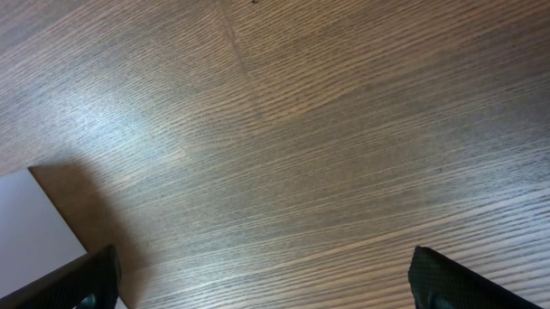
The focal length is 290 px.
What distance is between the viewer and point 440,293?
8.1cm

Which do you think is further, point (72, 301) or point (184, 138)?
point (184, 138)

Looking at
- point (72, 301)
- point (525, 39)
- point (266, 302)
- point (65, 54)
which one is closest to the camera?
point (72, 301)

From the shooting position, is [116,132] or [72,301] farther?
[116,132]

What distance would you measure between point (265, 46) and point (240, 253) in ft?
0.60

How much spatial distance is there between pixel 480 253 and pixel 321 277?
0.13 meters

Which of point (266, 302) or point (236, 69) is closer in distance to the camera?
point (236, 69)

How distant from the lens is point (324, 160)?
0.24 meters

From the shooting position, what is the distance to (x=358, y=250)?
25.5 cm

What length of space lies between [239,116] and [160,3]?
0.11m

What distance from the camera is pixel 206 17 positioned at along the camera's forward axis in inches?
8.71

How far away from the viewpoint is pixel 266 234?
26.3 cm

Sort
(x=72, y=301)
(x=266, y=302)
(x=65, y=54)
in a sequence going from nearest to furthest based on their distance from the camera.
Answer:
(x=72, y=301), (x=65, y=54), (x=266, y=302)

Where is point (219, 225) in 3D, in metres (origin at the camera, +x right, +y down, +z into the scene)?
(-0.051, 0.065, 0.268)

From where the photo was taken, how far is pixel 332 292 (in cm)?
27.0

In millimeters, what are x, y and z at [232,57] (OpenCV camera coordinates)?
(-33, -76, 226)

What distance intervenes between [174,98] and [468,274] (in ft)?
0.74

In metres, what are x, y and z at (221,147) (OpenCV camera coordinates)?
(-0.045, -0.006, 0.247)

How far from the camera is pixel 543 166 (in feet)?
0.71

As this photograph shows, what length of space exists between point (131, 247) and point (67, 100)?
15.1cm

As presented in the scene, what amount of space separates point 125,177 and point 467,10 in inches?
11.86

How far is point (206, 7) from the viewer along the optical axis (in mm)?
219

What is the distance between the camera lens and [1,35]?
0.815ft
